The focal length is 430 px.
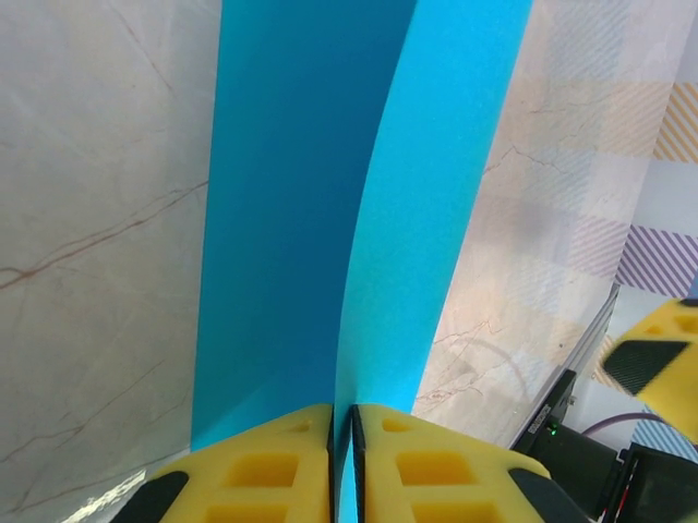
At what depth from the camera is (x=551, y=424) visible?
1.288 feet

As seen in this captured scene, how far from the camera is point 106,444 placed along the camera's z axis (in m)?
0.077

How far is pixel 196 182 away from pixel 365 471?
0.180 ft

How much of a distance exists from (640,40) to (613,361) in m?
0.246

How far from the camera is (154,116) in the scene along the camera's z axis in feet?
0.218

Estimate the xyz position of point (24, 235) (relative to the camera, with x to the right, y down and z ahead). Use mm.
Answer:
(-44, -4, 58)

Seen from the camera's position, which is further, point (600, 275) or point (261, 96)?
point (600, 275)

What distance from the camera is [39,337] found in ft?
0.208

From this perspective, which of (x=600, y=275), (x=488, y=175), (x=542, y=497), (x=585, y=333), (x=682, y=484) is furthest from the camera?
(x=585, y=333)

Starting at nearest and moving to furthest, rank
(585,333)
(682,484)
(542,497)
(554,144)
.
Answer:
1. (542,497)
2. (554,144)
3. (682,484)
4. (585,333)

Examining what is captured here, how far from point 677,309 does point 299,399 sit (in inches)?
5.62

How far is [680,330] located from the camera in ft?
0.485

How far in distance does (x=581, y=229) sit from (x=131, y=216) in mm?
323

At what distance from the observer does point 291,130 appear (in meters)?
0.084

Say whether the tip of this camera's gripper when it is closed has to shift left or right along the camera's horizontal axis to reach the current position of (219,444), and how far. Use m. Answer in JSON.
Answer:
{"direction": "left", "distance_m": 0.021}

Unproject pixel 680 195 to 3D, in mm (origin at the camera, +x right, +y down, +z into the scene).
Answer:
(414, -83, 520)

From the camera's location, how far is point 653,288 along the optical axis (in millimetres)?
575

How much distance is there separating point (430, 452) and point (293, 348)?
4.5 centimetres

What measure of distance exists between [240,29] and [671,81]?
1.669 ft

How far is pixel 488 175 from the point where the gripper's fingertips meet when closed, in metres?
0.113

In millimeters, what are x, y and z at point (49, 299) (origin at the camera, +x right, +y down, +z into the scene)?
(-43, 5, 63)

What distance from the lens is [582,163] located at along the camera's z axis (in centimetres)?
26.3

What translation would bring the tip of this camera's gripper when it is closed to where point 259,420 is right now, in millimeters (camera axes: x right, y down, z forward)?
(-21, 3, 10)

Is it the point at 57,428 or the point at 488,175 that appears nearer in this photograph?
the point at 57,428

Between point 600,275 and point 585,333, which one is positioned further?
point 585,333

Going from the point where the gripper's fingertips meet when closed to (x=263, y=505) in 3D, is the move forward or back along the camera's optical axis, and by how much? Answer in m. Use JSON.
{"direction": "back", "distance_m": 0.036}

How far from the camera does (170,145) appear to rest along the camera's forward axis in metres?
0.070
